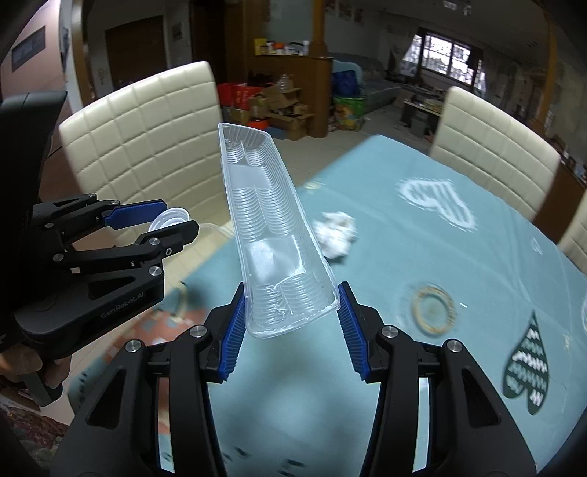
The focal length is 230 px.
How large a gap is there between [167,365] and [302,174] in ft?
5.734

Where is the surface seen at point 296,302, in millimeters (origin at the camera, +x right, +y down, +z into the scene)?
(2, 40, 132)

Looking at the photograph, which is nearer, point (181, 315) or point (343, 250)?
point (181, 315)

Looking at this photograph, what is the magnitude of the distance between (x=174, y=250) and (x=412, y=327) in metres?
0.232

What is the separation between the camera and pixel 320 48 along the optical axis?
1.555m

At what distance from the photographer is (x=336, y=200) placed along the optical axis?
33.3 centimetres

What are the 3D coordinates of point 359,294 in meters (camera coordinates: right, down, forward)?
(0.072, 0.063, 0.231)

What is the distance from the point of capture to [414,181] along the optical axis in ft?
1.246

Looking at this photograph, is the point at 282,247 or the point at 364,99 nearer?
the point at 282,247

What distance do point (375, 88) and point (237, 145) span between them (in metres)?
3.787

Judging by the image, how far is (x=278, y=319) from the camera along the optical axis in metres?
0.127

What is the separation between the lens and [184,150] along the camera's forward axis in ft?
1.579

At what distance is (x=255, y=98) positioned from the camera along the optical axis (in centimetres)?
193.8

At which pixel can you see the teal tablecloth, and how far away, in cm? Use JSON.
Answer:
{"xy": [422, 257], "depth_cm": 26.3}

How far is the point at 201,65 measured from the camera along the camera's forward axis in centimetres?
39.4

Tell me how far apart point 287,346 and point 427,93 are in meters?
5.176

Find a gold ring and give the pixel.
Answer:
[433, 310]

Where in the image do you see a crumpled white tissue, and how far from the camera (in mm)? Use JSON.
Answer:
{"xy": [338, 235], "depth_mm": 254}

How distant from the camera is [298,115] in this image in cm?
199.3

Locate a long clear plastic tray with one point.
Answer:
(264, 228)

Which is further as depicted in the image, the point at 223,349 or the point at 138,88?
the point at 138,88

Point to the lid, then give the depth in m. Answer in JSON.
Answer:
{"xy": [170, 217], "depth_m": 0.171}
